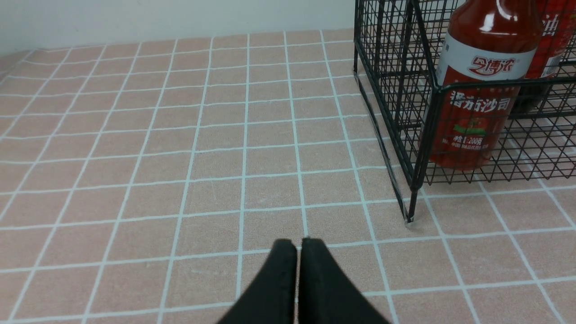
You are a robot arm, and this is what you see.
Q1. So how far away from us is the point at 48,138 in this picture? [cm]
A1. about 40.1 cm

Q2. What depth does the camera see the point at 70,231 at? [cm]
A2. about 30.7 cm

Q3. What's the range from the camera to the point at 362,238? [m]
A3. about 0.289 m

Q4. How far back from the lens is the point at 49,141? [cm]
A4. about 39.7 cm

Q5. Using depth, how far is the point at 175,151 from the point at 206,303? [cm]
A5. about 16.5 cm

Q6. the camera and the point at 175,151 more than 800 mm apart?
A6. no

